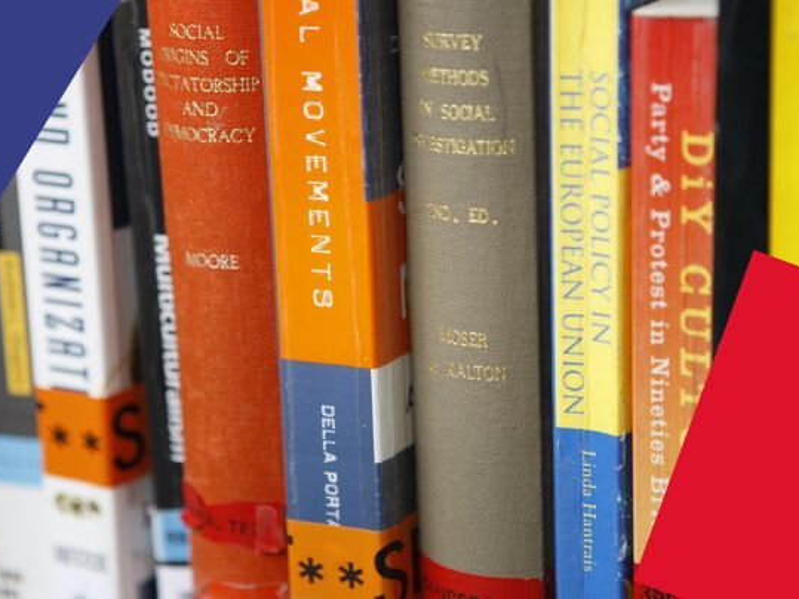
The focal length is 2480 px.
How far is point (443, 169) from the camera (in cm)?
68.6
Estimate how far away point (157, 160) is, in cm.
74.3
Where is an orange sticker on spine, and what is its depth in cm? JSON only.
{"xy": [94, 436], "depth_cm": 78.3}
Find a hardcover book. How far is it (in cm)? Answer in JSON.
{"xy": [5, 406], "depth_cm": 81.0}
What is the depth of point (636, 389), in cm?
67.9
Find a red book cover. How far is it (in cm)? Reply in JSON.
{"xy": [670, 233], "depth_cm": 66.3}
